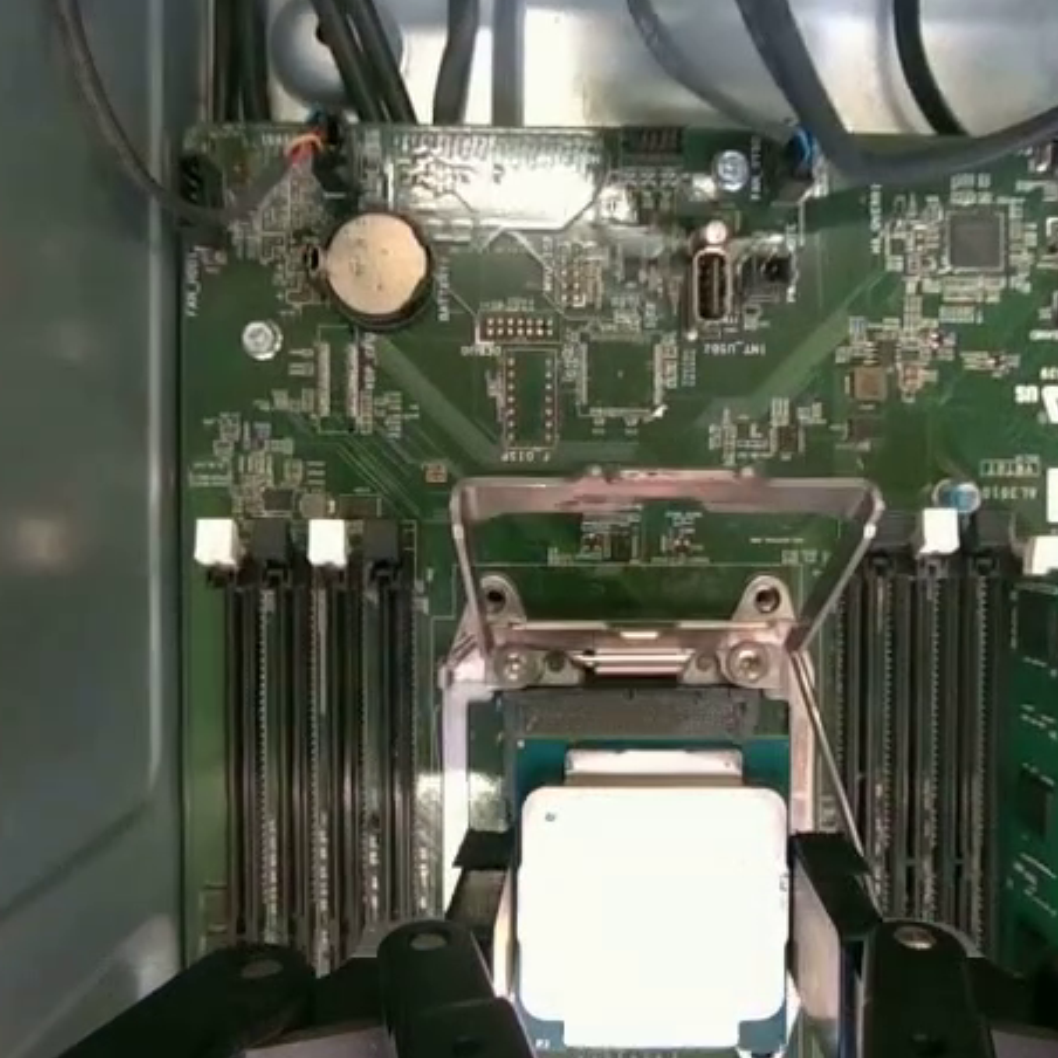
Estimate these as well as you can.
In the real scene, the round silver coin battery at (375, 270) and the green motherboard at (626, 373) are separated by 2.1 inches, point to point.
The estimated width of the round silver coin battery is 0.9 inches.
